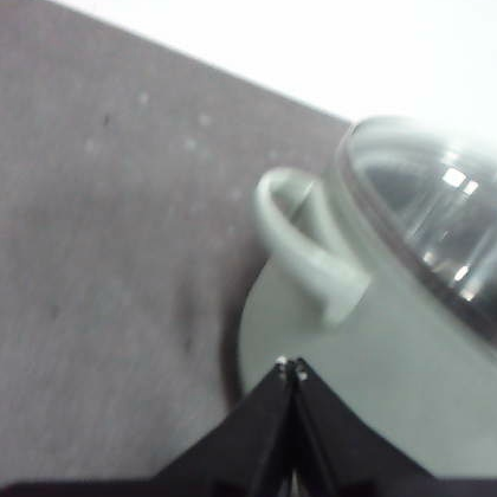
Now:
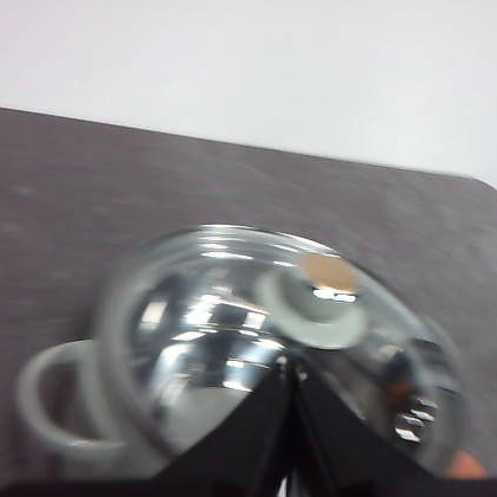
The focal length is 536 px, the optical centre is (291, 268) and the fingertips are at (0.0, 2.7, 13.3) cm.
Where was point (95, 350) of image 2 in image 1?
[322, 185]
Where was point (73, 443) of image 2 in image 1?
[316, 258]
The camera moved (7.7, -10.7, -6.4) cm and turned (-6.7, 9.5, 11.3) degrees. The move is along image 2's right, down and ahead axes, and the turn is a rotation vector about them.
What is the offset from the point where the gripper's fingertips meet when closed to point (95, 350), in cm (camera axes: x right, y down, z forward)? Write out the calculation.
Match in image 1: (322, 185)
Lens distortion: small
Corrected for the turn = (322, 185) rotated by (6.7, -9.5, -11.3) degrees = (209, 123)
Parallax in y = 123 - 350 = -227 px
Pixels from centre = 123 - 268 = -145 px
Depth = (focal length × move down - pixels from centre × move ahead) / parallax = (536 × (-10.7) - (-145) × (-6.4)) / (-227) = (-5735.2 - 928) / (-227) = -6663.2 / (-227) = 29.4 cm
Right of the camera = (x - centre x) × depth / focal length = (95 - 291) × 29.4 / 536 = -10.8 cm
Down from the camera = (y - centre y) × depth / focal length = (350 - 268) × 29.4 / 536 = 4.5 cm
From the fingertips = (right, down, depth) - fingertips = (-10.8, 4.5, 29.4) - (0.0, 2.7, 13.3) = (-10.8, 1.8, 16.1) cm
Would the fingertips close on that exact spot? no
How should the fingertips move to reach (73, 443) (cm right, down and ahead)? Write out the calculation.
Match in image 1: (316, 258)
Lens distortion: small
Corrected for the turn = (316, 258) rotated by (6.7, -9.5, -11.3) degrees = (218, 199)
Parallax in y = 199 - 443 = -244 px
Pixels from centre = 199 - 268 = -69 px
Depth = (focal length × move down - pixels from centre × move ahead) / parallax = (536 × (-10.7) - (-69) × (-6.4)) / (-244) = (-5735.2 - 441.6) / (-244) = -6176.8 / (-244) = 25.3 cm
Right of the camera = (x - centre x) × depth / focal length = (73 - 291) × 25.3 / 536 = -10.3 cm
Down from the camera = (y - centre y) × depth / focal length = (443 - 268) × 25.3 / 536 = 8.3 cm
From the fingertips = (right, down, depth) - fingertips = (-10.3, 8.3, 25.3) - (0.0, 2.7, 13.3) = (-10.3, 5.6, 12.0) cm
Would the fingertips close on that exact spot? no
